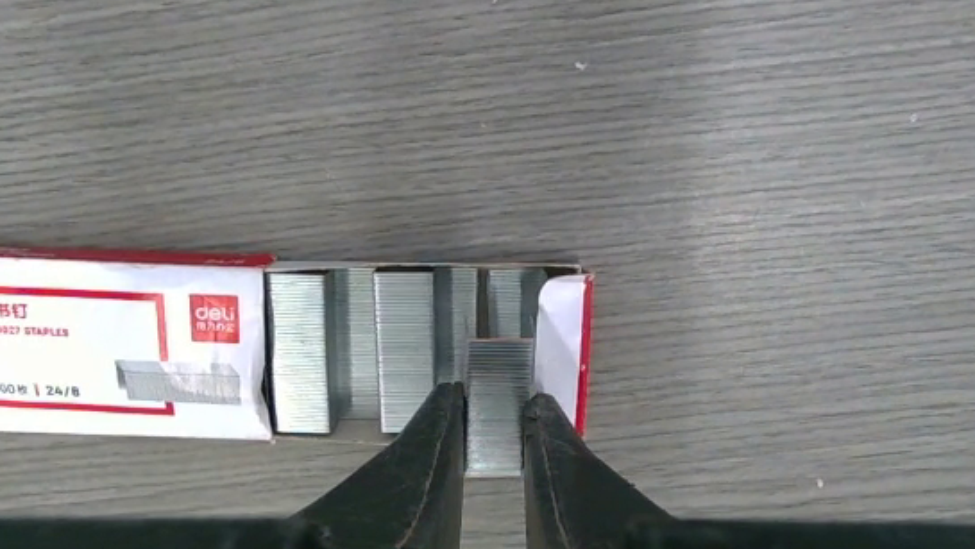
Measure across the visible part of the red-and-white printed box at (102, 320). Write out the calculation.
True size ~ 3.9 cm
Opposite edges: (99, 434), (105, 251)
Apparent size = sqrt((105 - 99)**2 + (434 - 251)**2) = 183 px
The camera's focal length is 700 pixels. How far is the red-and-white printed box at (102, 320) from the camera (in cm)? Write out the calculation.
Depth = focal length * true size / apparent size = 700 * 3.9 / 183 = 14.9 cm
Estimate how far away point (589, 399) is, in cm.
16.0
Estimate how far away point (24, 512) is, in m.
0.168
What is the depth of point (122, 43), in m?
0.139
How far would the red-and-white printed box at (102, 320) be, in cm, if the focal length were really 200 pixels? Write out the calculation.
Depth = focal length * true size / apparent size = 200 * 3.9 / 183 = 4.3 cm
